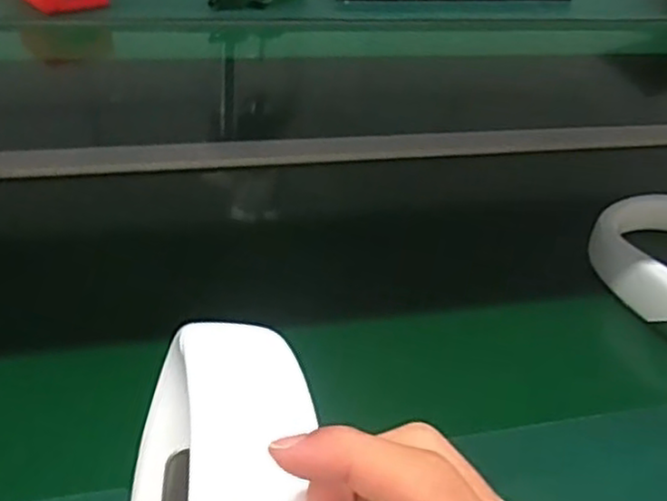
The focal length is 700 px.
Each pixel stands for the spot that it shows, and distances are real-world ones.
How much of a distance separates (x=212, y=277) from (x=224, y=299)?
2.19 inches

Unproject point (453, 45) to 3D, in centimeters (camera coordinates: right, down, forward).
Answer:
(20.1, -34.4, 117.3)

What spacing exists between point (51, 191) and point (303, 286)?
1.863ft

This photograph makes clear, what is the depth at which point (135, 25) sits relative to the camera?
115.0 centimetres

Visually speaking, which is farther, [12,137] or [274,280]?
[274,280]

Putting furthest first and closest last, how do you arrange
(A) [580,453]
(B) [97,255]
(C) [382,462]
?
(B) [97,255] > (A) [580,453] > (C) [382,462]

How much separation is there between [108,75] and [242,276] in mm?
550

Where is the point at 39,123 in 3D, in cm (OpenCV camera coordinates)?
(-51.0, -21.9, 120.3)

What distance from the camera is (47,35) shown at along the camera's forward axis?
1115 mm

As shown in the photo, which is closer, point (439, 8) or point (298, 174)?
point (439, 8)

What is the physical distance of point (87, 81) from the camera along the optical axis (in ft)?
3.992

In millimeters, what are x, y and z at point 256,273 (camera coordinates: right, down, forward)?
(-176, 52, 1592)

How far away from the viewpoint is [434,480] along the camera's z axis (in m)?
0.173

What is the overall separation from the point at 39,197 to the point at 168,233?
291 mm

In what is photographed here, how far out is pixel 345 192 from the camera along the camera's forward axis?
4.826 ft

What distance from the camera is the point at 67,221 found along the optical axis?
4.536 ft

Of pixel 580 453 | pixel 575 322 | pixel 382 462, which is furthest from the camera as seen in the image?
pixel 575 322

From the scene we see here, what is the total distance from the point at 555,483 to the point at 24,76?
3.306 ft

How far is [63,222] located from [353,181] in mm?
586

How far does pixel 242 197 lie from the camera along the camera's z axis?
1.506m

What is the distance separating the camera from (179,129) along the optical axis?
1.461 m

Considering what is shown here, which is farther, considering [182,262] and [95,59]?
[182,262]

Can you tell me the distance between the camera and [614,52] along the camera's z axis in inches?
64.51
